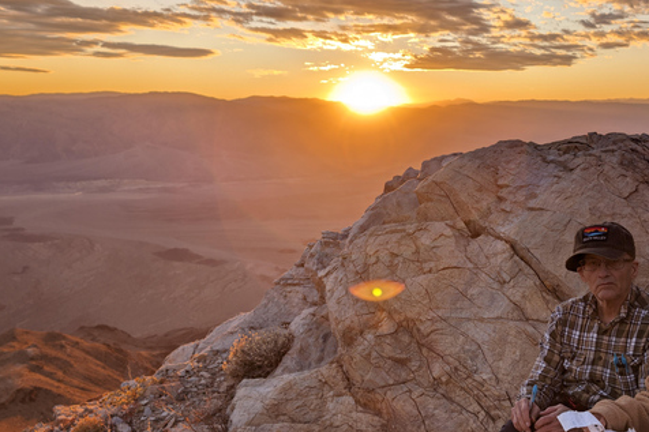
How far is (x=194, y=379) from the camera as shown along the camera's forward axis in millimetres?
7472

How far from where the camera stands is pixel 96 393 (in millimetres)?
11953

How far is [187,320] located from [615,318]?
21692mm

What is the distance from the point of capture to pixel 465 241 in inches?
214

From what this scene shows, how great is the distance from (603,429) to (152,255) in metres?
30.3

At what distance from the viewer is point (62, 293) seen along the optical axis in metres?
27.8

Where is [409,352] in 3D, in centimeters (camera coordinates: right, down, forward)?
(74, 118, 513)

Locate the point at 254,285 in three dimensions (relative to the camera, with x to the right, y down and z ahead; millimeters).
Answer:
(-3007, 3029, 26212)

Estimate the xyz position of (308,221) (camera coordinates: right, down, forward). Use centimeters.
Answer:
(-104, 42, 4196)

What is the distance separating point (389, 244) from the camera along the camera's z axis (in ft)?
19.0

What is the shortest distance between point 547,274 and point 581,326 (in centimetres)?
142

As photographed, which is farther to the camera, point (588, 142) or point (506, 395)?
point (588, 142)

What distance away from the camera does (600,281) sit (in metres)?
3.33

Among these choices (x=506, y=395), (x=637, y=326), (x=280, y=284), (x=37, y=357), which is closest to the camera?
(x=637, y=326)

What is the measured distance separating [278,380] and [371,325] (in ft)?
3.42

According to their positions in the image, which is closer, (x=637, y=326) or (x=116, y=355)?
(x=637, y=326)

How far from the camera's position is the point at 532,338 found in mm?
4631

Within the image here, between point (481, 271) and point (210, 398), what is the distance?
11.2 ft

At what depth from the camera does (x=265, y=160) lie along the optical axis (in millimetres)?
75709

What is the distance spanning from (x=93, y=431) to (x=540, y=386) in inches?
194

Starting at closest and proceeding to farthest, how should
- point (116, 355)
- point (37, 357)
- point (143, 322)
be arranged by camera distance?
point (37, 357) < point (116, 355) < point (143, 322)

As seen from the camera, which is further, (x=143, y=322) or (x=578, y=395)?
(x=143, y=322)

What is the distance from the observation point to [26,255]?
3263 centimetres
